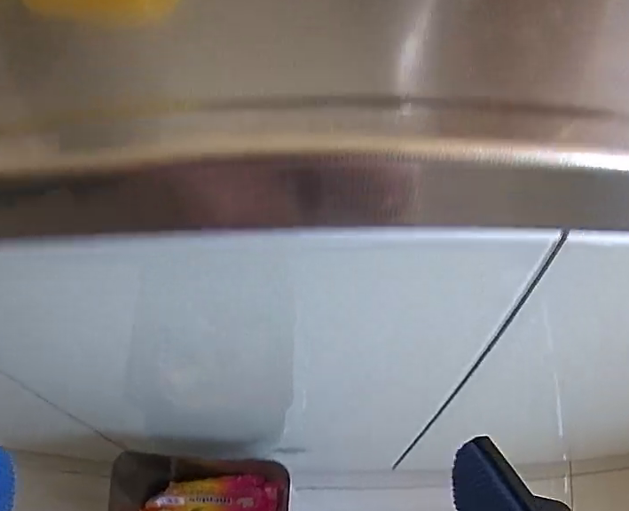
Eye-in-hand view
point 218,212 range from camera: 0.165 m
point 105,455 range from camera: 0.785 m
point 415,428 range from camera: 0.549 m
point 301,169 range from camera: 0.151 m
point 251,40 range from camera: 0.177 m
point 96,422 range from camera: 0.562 m
